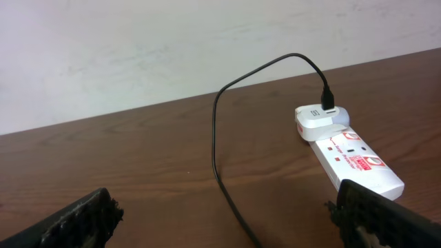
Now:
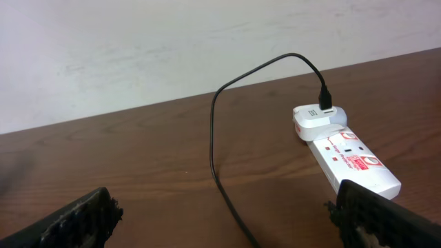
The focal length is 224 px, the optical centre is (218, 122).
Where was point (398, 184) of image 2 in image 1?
[401, 184]
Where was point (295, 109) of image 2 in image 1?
[297, 110]
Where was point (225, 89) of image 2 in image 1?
[227, 89]
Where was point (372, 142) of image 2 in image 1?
[375, 143]
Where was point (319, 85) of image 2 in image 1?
[321, 85]
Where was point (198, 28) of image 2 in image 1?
[200, 29]
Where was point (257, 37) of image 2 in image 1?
[259, 37]
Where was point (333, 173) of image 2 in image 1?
[335, 174]
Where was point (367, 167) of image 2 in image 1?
[370, 167]
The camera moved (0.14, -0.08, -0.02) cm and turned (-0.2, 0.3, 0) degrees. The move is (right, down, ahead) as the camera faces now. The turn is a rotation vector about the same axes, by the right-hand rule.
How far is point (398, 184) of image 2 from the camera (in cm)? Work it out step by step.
In image 1: (401, 184)
Lens distortion: small
Without the rotation = (401, 184) rotated by (0.2, -0.3, 0) degrees = (399, 183)
Shift in x = 399 − 398 = 1 px, too small to triangulate
Depth ≈ 24.0 cm
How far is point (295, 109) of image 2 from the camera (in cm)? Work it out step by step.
In image 1: (297, 110)
Lens distortion: small
Without the rotation = (297, 110) rotated by (0.2, -0.3, 0) degrees = (296, 109)
Shift in x = 296 − 295 = 1 px, too small to triangulate
Depth ≈ 35.2 cm
